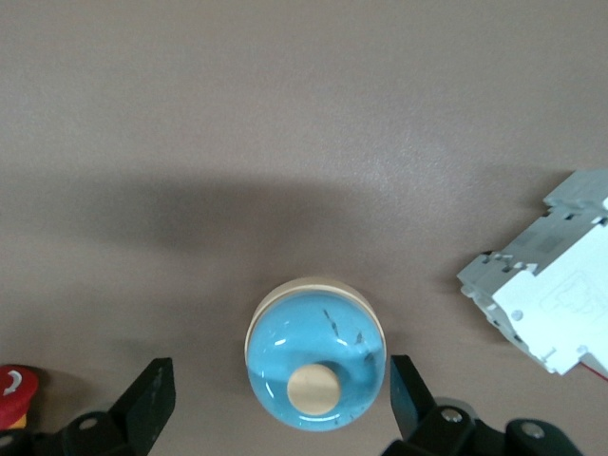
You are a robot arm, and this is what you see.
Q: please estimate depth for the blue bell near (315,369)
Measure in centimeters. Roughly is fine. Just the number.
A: 14
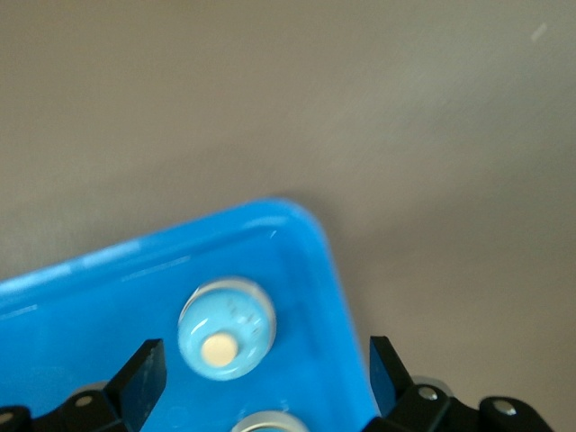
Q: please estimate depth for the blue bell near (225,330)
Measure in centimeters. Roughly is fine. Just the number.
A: 21
